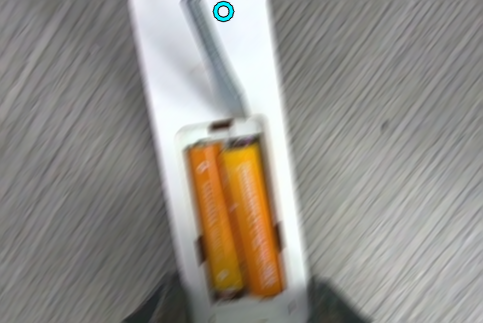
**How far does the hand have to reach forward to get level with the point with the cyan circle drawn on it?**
1.6 in

